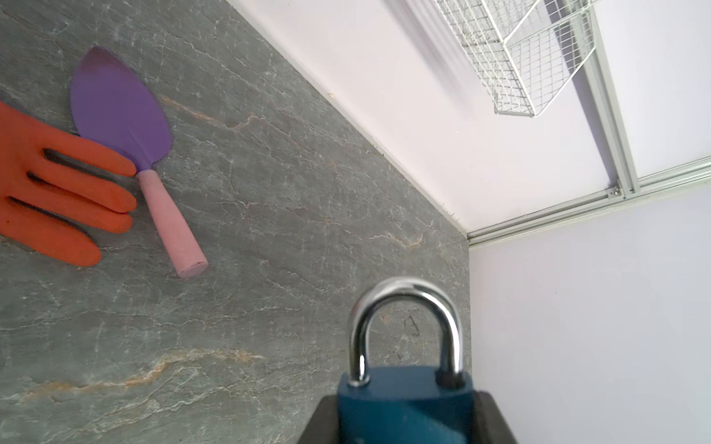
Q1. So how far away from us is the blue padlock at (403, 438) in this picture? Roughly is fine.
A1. 3 inches

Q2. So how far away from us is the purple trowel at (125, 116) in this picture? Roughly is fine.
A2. 14 inches

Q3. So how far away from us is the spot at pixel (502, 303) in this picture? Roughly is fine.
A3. 29 inches

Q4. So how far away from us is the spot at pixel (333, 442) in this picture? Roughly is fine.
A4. 3 inches

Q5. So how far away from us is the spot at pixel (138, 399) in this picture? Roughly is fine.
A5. 12 inches

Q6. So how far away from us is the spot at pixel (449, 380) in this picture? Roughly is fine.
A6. 3 inches

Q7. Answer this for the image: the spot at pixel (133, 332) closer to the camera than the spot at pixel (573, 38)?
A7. yes

